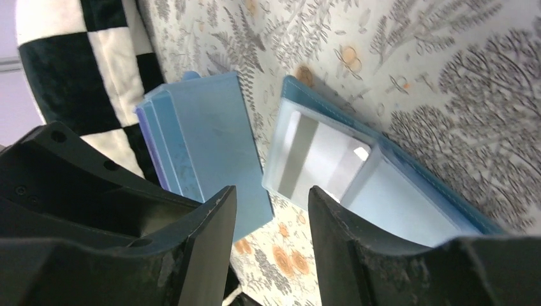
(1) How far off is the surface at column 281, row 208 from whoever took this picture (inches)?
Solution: 11.7 in
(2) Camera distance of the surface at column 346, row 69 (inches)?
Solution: 6.6 in
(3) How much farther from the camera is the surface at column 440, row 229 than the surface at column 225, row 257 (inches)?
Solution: 1.0 in
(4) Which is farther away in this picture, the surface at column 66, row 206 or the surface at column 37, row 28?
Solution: the surface at column 37, row 28
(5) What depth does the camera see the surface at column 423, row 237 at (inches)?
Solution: 5.8 in
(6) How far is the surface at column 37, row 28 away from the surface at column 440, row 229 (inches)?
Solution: 21.9 in
